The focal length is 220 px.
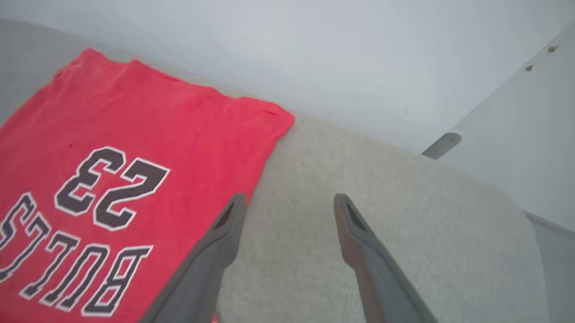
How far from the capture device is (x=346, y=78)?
0.438 m

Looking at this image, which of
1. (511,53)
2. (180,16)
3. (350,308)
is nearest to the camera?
(350,308)

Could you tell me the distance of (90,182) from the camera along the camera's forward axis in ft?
0.799

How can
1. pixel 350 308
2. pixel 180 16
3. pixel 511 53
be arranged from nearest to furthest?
1. pixel 350 308
2. pixel 511 53
3. pixel 180 16

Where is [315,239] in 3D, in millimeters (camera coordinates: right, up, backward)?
(33, -89, -252)

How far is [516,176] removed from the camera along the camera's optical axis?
1.745ft

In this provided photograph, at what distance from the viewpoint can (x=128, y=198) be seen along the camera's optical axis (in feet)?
0.788

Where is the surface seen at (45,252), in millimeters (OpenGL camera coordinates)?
(-236, -90, -206)

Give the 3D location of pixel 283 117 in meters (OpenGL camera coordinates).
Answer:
(-0.003, 0.067, -0.341)

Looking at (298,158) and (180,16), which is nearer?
(298,158)

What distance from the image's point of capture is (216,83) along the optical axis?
14.88 inches

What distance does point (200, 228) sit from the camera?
236mm

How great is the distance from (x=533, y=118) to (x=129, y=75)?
720 millimetres

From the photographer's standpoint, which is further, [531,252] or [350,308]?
[531,252]

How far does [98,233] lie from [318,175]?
0.824ft

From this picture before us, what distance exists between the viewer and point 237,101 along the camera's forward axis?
0.348 metres

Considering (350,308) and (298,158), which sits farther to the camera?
(298,158)

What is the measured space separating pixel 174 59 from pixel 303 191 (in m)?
0.482

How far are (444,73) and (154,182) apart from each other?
46.4 centimetres

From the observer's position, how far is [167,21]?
1.476 ft

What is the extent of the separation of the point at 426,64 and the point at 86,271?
52.5 cm

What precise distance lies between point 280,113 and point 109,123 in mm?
233

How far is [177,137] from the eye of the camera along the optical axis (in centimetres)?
29.0
